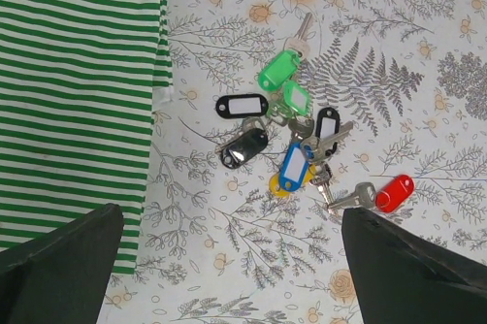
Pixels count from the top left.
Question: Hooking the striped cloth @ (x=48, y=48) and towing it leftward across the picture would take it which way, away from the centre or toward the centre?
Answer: away from the centre

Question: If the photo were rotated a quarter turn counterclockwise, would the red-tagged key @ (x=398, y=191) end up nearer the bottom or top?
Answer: top

